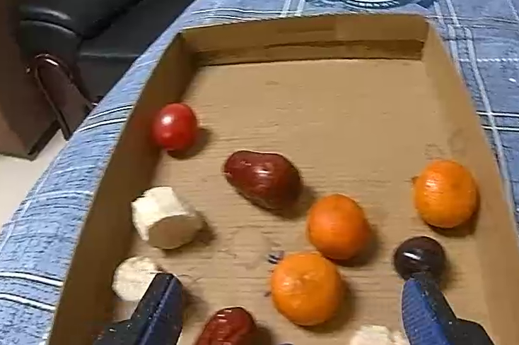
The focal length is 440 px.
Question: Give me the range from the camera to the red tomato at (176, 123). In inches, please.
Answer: 10.7 in.

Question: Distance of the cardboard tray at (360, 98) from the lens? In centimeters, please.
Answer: 30.8 cm.

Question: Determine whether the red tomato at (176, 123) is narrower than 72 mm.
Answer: Yes.

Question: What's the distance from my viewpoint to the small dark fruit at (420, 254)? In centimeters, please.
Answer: 19.5 cm.

